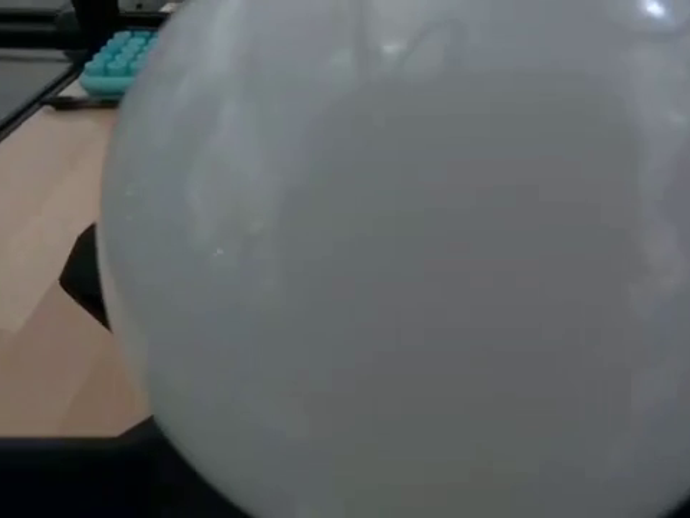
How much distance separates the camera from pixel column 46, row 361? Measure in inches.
7.8 inches
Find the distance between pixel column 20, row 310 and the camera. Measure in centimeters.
21.9 centimeters
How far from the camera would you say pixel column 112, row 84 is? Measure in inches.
14.7 inches
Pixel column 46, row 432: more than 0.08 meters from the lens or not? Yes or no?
yes
